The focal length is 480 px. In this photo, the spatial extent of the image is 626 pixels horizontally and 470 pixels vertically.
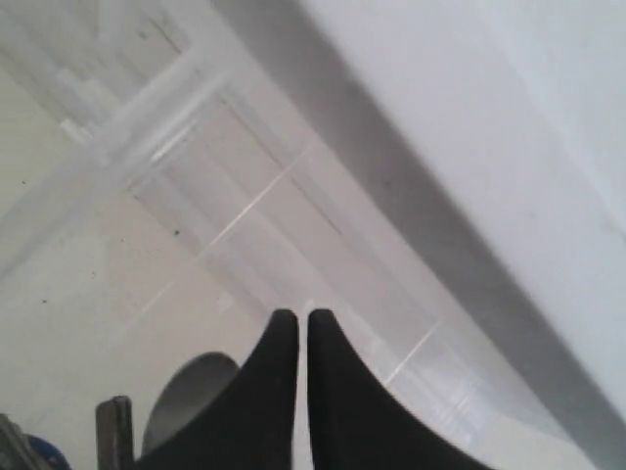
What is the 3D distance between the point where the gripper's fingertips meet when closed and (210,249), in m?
0.17

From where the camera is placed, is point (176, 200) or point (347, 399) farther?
point (176, 200)

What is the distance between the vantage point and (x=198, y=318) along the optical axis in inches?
10.70

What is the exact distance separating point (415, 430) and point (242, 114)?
0.793 feet

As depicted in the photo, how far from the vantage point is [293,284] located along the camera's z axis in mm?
297

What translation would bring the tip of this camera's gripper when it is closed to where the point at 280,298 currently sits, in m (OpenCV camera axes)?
(-0.019, 0.019, 0.172)

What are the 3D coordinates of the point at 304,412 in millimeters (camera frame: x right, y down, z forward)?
(-2, 43, 105)

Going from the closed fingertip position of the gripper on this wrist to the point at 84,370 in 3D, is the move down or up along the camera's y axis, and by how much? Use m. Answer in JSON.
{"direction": "down", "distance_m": 0.048}

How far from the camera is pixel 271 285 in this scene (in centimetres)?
29.1

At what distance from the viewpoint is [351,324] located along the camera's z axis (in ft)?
1.03

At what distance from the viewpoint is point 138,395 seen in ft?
0.84

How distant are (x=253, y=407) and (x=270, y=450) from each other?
0.01m

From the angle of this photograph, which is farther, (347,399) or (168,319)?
(168,319)

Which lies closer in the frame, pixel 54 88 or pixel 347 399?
pixel 347 399

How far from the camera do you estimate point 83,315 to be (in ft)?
0.81

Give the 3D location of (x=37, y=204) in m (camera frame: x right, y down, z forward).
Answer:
(-0.135, -0.005, 0.240)

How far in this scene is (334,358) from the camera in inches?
3.56

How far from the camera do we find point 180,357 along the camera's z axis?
0.27 metres

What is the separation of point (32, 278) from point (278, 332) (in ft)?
0.62

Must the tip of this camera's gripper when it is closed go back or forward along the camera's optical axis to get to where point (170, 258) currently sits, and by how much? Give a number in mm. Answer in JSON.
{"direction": "forward", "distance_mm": 147}

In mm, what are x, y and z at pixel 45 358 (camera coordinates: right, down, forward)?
(-131, 71, 240)

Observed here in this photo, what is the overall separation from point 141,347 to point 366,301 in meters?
0.14

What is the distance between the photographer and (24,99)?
239mm

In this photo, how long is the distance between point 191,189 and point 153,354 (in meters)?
0.09
